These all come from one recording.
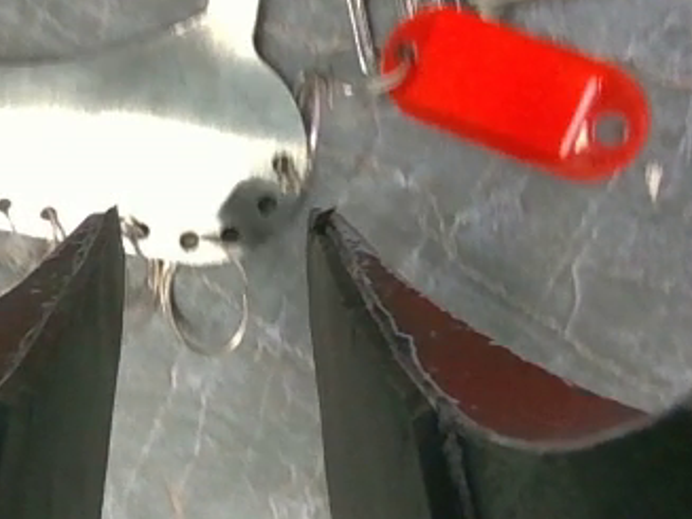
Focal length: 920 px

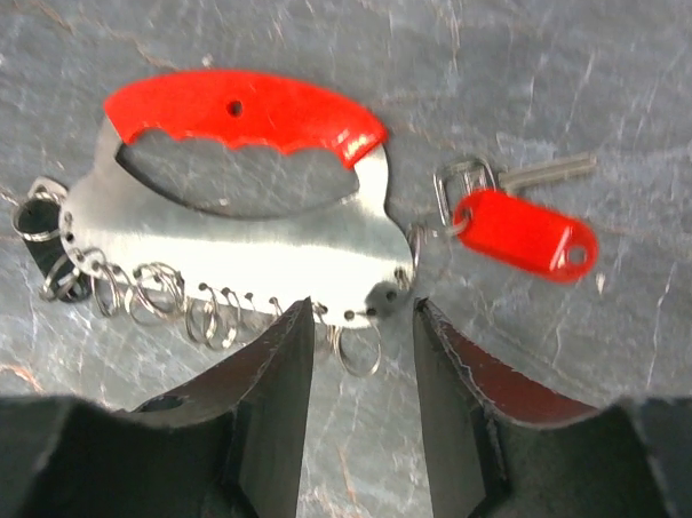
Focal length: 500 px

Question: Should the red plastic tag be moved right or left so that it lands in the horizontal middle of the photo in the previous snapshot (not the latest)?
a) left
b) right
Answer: a

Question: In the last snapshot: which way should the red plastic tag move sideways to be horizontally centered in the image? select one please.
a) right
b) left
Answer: b

